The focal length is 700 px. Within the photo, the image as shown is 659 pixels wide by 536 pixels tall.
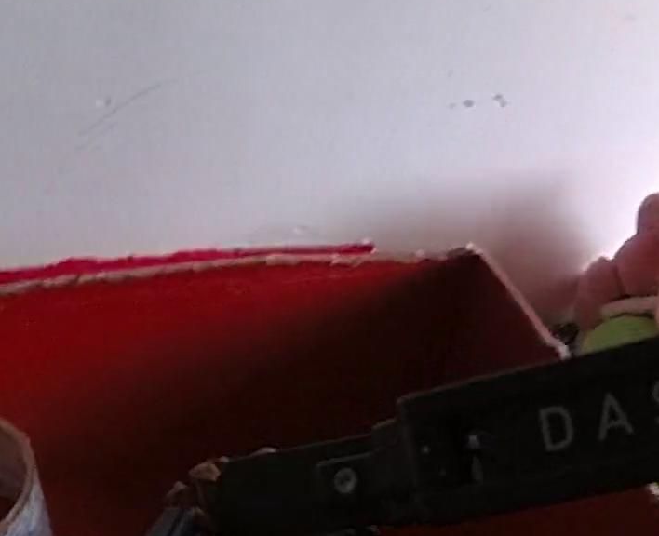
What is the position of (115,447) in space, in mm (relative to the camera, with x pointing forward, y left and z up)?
(324, 106, -88)

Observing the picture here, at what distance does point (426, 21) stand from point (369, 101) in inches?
2.34

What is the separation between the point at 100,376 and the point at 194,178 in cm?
14.3

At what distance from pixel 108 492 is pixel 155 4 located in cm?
25.4

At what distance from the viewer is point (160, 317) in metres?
0.293

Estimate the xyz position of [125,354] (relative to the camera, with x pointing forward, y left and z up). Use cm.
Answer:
(29.6, 9.0, -3.7)

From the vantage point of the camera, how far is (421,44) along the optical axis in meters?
0.391

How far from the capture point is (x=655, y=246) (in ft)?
1.344

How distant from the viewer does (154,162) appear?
1.256ft

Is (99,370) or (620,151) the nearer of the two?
(99,370)

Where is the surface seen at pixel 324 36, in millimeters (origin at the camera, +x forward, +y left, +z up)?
(372, 1, 130)

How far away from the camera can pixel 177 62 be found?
35.7 centimetres

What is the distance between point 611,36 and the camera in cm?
42.1

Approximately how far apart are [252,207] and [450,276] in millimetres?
140

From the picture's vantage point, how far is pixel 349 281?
1.065 ft

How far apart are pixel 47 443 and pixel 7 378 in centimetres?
4.7

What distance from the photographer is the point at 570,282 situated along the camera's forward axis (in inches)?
20.87

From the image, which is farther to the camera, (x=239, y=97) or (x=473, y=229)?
(x=473, y=229)

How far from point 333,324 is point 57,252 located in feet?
0.585

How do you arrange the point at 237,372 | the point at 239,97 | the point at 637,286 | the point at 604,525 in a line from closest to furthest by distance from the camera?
the point at 604,525 < the point at 237,372 < the point at 239,97 < the point at 637,286

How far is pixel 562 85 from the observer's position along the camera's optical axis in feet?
1.415

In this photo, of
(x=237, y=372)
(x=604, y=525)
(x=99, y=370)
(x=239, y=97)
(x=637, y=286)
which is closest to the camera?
(x=604, y=525)

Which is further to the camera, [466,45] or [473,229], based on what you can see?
[473,229]
